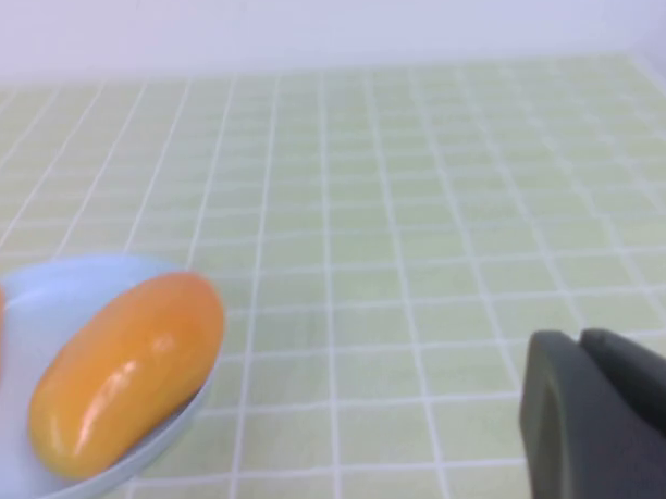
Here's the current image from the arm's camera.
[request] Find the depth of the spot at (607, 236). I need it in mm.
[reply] 485 mm
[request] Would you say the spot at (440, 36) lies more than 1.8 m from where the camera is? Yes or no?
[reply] no
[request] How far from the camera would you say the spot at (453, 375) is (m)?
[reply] 0.377 m
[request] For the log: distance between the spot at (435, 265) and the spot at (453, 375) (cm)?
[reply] 10.5 cm
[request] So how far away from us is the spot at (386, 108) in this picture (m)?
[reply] 0.681 m
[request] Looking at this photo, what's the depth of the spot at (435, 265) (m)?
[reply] 0.462 m
